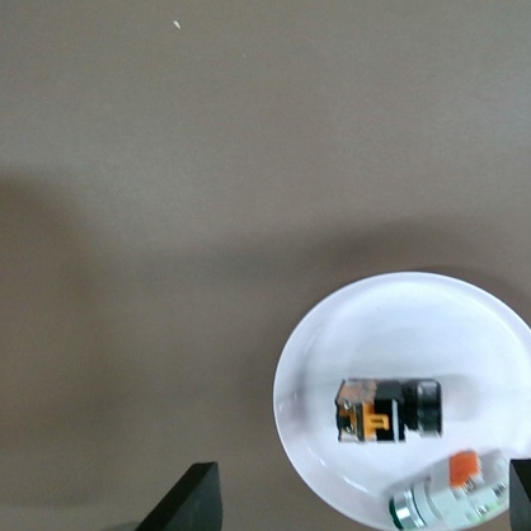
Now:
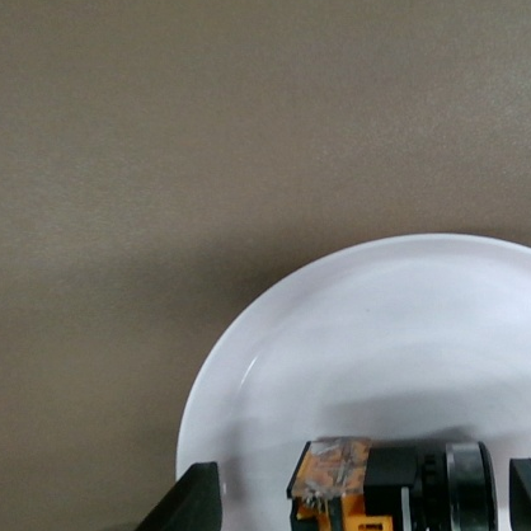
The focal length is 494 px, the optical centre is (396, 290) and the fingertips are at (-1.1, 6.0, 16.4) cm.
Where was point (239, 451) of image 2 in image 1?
[305, 383]
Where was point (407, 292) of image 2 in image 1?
[401, 300]
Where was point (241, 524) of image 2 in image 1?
[304, 425]
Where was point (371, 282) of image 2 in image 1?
[382, 294]
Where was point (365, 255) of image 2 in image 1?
[379, 281]
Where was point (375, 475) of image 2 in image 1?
[380, 395]
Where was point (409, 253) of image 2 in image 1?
[403, 280]
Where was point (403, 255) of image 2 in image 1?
[400, 281]
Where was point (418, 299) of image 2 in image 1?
[408, 303]
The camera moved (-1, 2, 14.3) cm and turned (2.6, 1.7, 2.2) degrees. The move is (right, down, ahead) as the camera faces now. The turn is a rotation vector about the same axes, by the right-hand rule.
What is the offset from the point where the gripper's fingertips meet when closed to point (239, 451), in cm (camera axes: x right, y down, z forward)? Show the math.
Match in image 1: (305, 383)
Lens distortion: small
Corrected for the turn = (305, 383) rotated by (-2.6, -1.7, -2.2) degrees = (293, 411)
Disparity in x = 293 - 239 = 54 px
Pixels from centre = 293 - 396 = -103 px
Depth = (focal length × move right - pixels from centre × move ahead) / disparity = (494 × (-1) - (-103) × 14.3) / 54 = (-494 - (-1472.9)) / 54 = 978.9 / 54 = 18.1 cm
Right of the camera = (x - centre x) × depth / focal length = (239 - 396) × 18.1 / 494 = -5.8 cm
Down from the camera = (y - centre y) × depth / focal length = (451 - 290) × 18.1 / 494 = 5.9 cm
Offset = (right, down, depth) - fingertips = (-5.8, 5.9, 18.1) - (-1.1, 6.0, 16.4) = (-4.7, -0.1, 1.7) cm
Between the fingers? no
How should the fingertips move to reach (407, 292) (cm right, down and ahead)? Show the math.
Match in image 1: (401, 300)
Lens distortion: small
Corrected for the turn = (401, 300) rotated by (-2.6, -1.7, -2.2) degrees = (387, 323)
Disparity in y = 323 - 292 = 31 px
Pixels from centre = 323 - 290 = 33 px
Depth = (focal length × move down - pixels from centre × move ahead) / disparity = (494 × 2 - 33 × 14.3) / 31 = (988 - 471.9) / 31 = 516.1 / 31 = 16.6 cm
Right of the camera = (x - centre x) × depth / focal length = (407 - 396) × 16.6 / 494 = 0.4 cm
Down from the camera = (y - centre y) × depth / focal length = (292 - 290) × 16.6 / 494 = 0.1 cm
Offset = (right, down, depth) - fingertips = (0.4, 0.1, 16.6) - (-1.1, 6.0, 16.4) = (1.5, -5.9, 0.2) cm
Between the fingers? no
